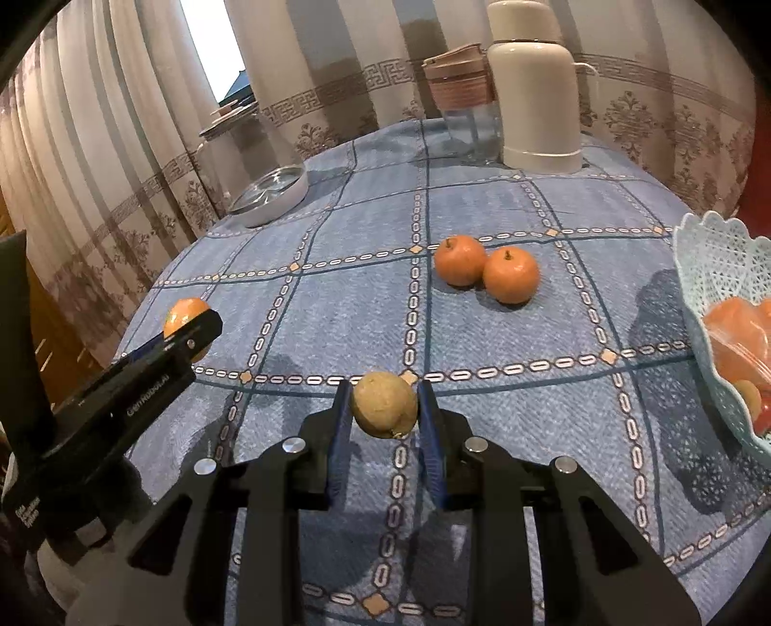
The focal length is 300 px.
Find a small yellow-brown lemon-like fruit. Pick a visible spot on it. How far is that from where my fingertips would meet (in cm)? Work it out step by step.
Where the fingertips would meet: at (384, 396), depth ≈ 12.9 cm
Small yellow-brown lemon-like fruit: at (384, 403), depth ≈ 10.6 cm
Ahead = object depth - fingertip depth = 10.6 - 12.9 = -2.3 cm
Right of the fingertips ≈ 0.0 cm
Down from the fingertips ≈ -0.4 cm
Distance = √(ahead² + right² + down²) = √((-2.3)² + 0.0² + (-0.4)²) = 2.3 cm
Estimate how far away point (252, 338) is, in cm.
24.1
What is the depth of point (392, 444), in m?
0.149
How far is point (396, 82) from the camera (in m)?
0.390
